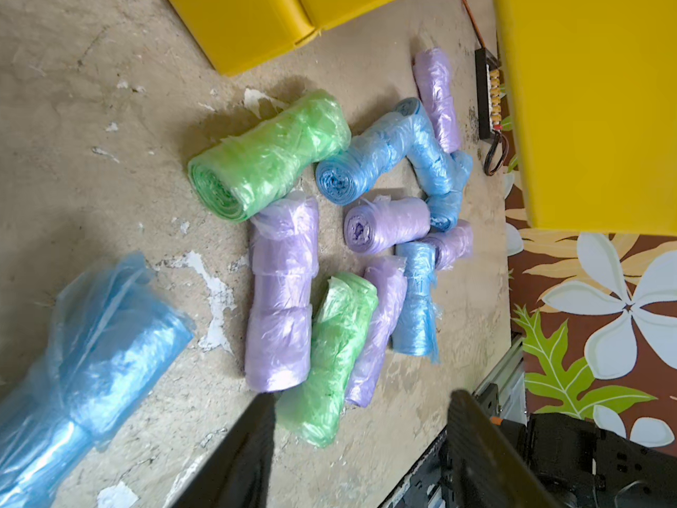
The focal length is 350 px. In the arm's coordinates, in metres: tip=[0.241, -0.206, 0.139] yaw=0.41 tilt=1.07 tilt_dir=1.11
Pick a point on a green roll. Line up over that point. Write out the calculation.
Green roll: at (246, 172)
Going straight down, the gripper lands at: (183, 357)
Gap right in the picture ≈ 0.023 m
Gap up in the picture ≈ 0.080 m
Picture right, in the arm's axes = (cos(yaw), sin(yaw)) = (cos(0.41), sin(0.41)) = (0.917, 0.399)
Picture up, in the arm's axes = (-sin(yaw), cos(yaw)) = (-0.399, 0.917)
Move = gap right × picture right + gap up × picture up = 0.023 × (0.917, 0.399) + 0.080 × (-0.399, 0.917) = (-0.011, 0.083) m
Goal = tip + move = (0.241, -0.206) + (-0.011, 0.083) = (0.230, -0.123) m
Length of the move = √((-0.011)² + 0.083²) = 0.084 m
Lined up before the move (within 0.02 m)? 0.084 ≥ 0.02, so no
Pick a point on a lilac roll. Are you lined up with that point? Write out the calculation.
Lilac roll: at (382, 273)
Going straight down, the gripper lands at: (183, 357)
Gap right in the picture ≈ 0.161 m
Gap up in the picture ≈ 0.029 m
Picture right, in the arm's axes = (cos(yaw), sin(yaw)) = (cos(0.41), sin(0.41)) = (0.917, 0.399)
Picture up, in the arm's axes = (-sin(yaw), cos(yaw)) = (-0.399, 0.917)
Move = gap right × picture right + gap up × picture up = 0.161 × (0.917, 0.399) + 0.029 × (-0.399, 0.917) = (0.136, 0.091) m
Goal = tip + move = (0.241, -0.206) + (0.136, 0.091) = (0.377, -0.115) m
Length of the move = √(0.136² + 0.091²) = 0.164 m
Lined up (within 0.02 m)? 0.164 ≥ 0.02, so no
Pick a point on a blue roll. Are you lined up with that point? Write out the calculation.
Blue roll: at (414, 336)
Going straight down, the gripper lands at: (183, 357)
Gap right in the picture ≈ 0.215 m
Gap up in the picture ≈ -0.026 m (measured in the arm's xy plane; from this camera angle, the point appears above the landing spot)
Picture right, in the arm's axes = (cos(yaw), sin(yaw)) = (cos(0.41), sin(0.41)) = (0.917, 0.399)
Picture up, in the arm's axes = (-sin(yaw), cos(yaw)) = (-0.399, 0.917)
Move = gap right × picture right + gap up × picture up = 0.215 × (0.917, 0.399) + (-0.026) × (-0.399, 0.917) = (0.208, 0.062) m
Goal = tip + move = (0.241, -0.206) + (0.208, 0.062) = (0.449, -0.144) m
Length of the move = √(0.208² + 0.062²) = 0.217 m
Lined up (within 0.02 m)? 0.217 ≥ 0.02, so no
